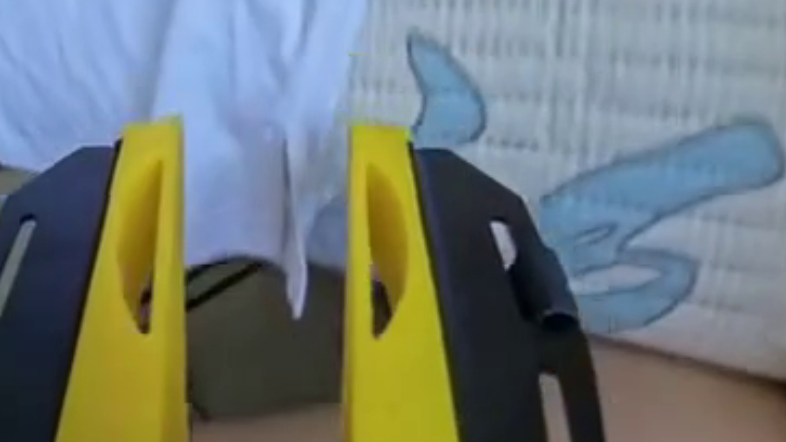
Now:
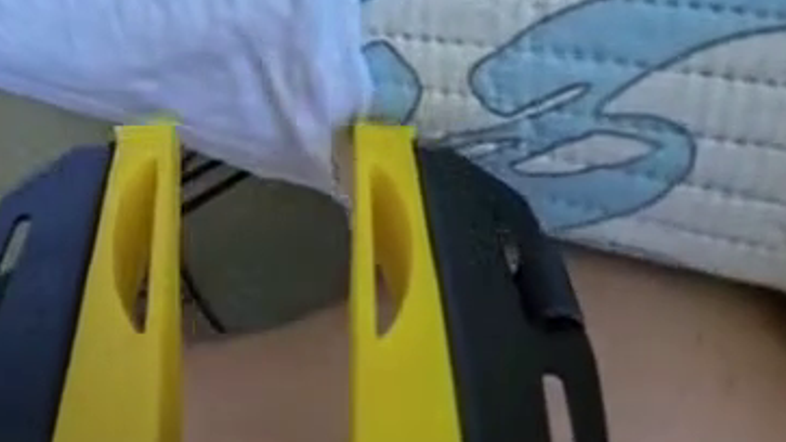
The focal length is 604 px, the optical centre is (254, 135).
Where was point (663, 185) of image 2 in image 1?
[669, 302]
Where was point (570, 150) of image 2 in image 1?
[597, 276]
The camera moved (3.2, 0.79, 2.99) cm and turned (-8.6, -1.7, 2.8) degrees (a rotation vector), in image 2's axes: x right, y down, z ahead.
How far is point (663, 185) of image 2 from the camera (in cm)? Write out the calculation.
Match in image 1: (669, 302)
Lens distortion: too large to triangulate
Depth ≈ 10.9 cm
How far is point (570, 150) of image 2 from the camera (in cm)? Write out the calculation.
Match in image 1: (597, 276)
Lens distortion: too large to triangulate
Depth ≈ 11.9 cm
